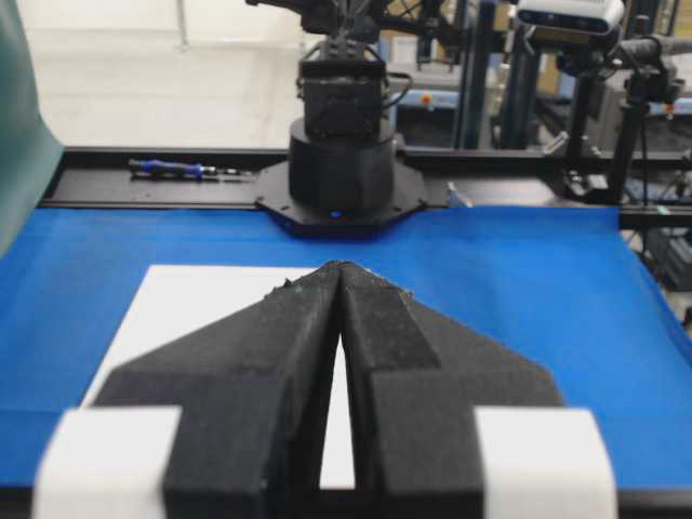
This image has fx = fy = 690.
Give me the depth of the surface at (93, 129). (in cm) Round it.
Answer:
306cm.
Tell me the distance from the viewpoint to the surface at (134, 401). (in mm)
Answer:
64mm.
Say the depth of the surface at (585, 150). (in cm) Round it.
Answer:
95cm.
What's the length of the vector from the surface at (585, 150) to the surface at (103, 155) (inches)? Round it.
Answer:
26in.
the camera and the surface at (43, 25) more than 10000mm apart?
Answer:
No.
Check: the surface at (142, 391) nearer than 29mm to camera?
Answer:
No.
